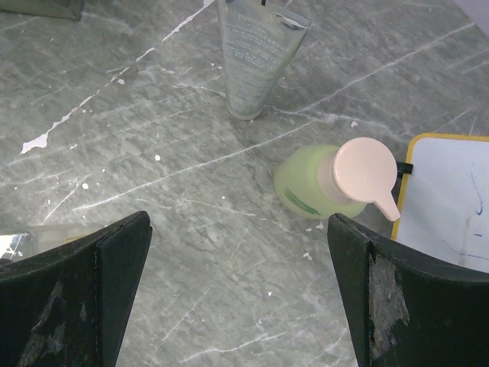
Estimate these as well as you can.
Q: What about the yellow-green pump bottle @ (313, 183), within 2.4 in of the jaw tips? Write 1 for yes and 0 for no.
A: 0
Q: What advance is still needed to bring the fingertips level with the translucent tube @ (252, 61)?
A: 6.7 in
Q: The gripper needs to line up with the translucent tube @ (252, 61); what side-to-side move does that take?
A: Right: 0.2 in
